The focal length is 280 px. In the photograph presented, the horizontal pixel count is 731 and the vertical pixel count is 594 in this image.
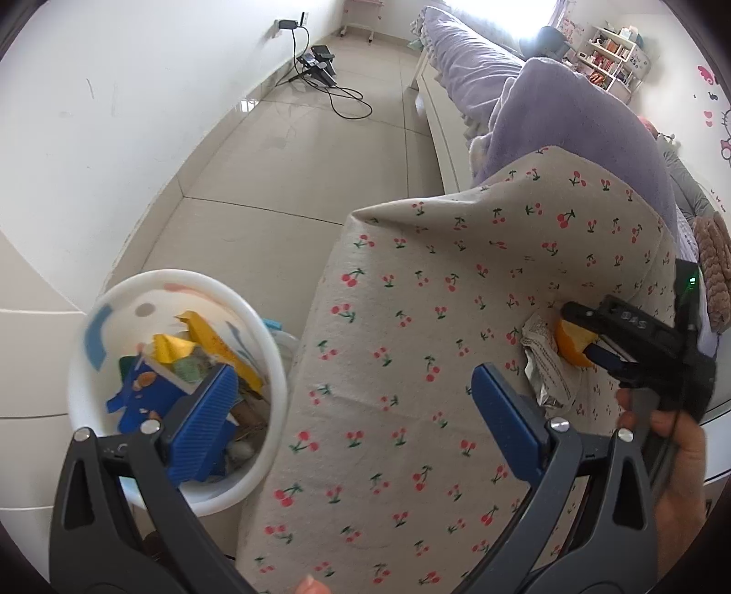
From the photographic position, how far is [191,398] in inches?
3.05

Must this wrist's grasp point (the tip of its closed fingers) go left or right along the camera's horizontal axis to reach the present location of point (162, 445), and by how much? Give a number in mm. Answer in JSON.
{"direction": "left", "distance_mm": 52}

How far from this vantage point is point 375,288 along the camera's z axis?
0.688 feet

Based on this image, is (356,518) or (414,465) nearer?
(356,518)

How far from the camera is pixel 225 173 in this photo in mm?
664

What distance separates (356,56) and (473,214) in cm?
197.1

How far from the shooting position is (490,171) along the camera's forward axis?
237mm

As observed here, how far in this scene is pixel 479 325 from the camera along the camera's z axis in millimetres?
218

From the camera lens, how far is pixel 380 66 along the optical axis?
138.4 cm

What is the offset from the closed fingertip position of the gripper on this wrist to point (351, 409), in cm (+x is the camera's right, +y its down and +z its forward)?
(-0.1, 4.2, 3.5)

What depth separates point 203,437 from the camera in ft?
0.23

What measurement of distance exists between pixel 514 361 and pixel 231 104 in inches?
37.71

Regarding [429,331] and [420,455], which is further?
[429,331]

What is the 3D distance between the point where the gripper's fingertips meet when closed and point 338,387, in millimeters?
50

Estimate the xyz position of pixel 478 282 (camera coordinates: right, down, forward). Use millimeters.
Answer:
(113, -4, 238)

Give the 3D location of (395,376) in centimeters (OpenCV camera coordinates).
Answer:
(2.8, 6.0, 18.2)

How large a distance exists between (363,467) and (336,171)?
0.75 meters

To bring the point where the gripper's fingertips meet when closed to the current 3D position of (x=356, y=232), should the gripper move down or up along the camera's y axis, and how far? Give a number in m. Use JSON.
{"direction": "up", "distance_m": 0.081}

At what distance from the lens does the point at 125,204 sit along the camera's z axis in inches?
15.36

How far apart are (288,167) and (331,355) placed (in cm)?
67.9

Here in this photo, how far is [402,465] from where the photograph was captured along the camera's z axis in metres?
0.15

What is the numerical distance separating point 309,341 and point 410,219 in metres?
0.13

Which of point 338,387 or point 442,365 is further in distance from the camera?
point 442,365

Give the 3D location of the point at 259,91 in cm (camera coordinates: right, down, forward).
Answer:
(-36.3, -75.5, 84.7)

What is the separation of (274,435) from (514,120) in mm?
312
